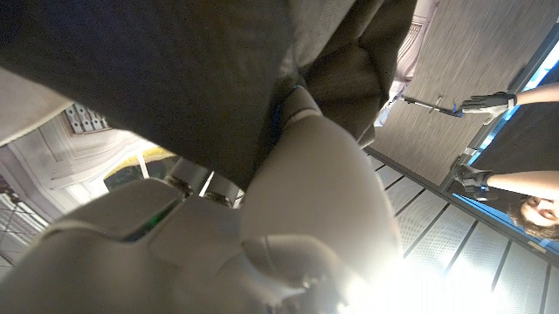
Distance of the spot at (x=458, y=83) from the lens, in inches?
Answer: I'd say 57.6 inches.
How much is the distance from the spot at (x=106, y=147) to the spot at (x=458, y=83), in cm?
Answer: 208.8 centimeters
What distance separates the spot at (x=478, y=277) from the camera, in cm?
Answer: About 123.6 centimeters from the camera.
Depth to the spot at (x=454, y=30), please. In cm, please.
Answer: It's roughly 140.8 centimeters from the lens.
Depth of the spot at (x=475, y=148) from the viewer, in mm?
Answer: It's about 1482 millimeters away.
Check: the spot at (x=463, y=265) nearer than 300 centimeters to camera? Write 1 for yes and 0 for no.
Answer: 1
